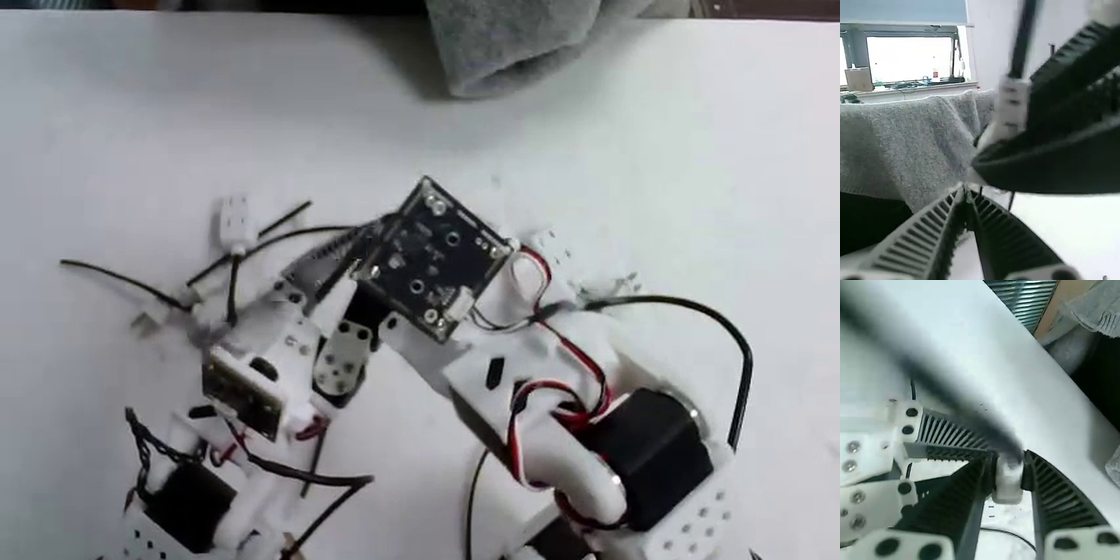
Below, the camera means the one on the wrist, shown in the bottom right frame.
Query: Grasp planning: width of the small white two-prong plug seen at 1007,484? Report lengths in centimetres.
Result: 1.2cm
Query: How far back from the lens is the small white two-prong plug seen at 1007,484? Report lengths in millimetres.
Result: 122mm
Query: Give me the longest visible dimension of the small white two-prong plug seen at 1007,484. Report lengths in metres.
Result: 0.021m
